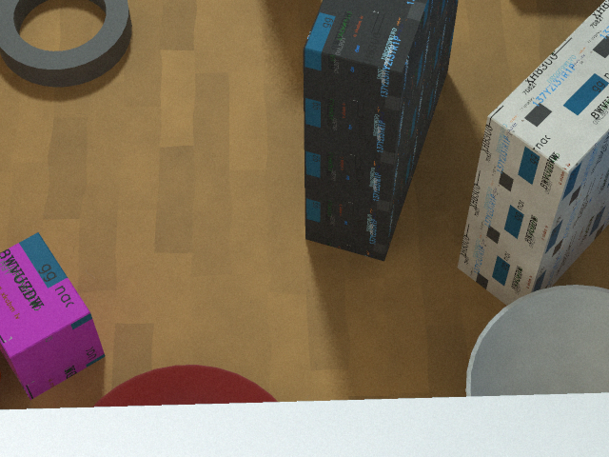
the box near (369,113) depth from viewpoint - 33.0 inches.
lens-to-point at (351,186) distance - 36.2 inches.
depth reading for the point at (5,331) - 35.1 inches.
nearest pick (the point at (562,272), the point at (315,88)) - The point at (315,88).
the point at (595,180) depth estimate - 34.4 inches.
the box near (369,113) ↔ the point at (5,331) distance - 11.3 inches.
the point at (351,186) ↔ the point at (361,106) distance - 3.9 inches.
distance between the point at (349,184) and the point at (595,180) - 6.6 inches.
